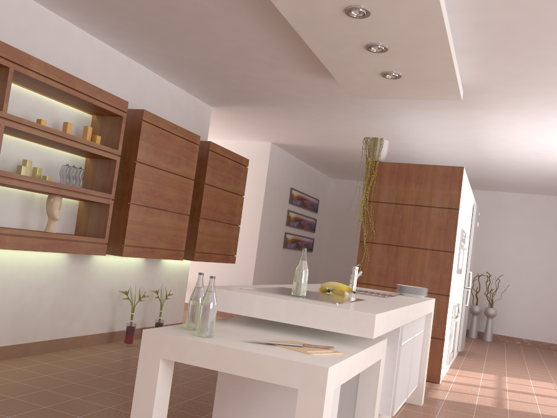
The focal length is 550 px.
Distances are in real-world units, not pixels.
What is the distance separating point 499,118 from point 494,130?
0.45 meters

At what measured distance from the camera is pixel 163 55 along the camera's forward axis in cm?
466

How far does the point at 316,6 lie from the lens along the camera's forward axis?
120 inches

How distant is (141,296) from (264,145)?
3.23 metres

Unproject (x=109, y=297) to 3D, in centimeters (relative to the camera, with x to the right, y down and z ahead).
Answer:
(-149, 78, 489)

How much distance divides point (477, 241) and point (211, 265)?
15.2 feet

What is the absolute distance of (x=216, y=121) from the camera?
22.7ft

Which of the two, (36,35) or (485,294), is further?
(485,294)

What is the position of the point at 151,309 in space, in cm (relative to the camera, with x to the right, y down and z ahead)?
(-125, 100, 549)

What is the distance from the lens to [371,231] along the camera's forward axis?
5.35 m

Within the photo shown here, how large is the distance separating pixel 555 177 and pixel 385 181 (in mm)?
3520

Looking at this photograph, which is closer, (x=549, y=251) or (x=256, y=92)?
(x=256, y=92)

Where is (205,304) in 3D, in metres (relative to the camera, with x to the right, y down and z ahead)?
(-0.27, 0.36, 2.09)

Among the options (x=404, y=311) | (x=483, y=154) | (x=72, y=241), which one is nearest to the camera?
(x=404, y=311)

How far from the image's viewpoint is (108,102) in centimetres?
413

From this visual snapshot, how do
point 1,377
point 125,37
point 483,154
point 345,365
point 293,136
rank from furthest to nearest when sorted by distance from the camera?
point 293,136, point 483,154, point 125,37, point 1,377, point 345,365

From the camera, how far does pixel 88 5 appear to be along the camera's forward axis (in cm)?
385

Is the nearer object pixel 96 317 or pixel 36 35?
pixel 36 35

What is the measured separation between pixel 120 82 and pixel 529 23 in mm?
3223

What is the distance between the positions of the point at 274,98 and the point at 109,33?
1.74 m

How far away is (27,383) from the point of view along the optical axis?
11.2 ft

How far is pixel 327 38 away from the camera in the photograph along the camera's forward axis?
3472 mm

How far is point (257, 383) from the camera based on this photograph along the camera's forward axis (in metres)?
2.40
